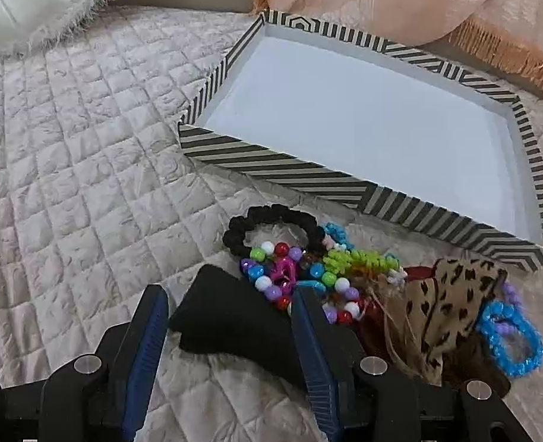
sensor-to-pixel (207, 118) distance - 12.3 inches
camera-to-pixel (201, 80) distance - 14.0 inches
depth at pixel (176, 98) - 13.3 inches
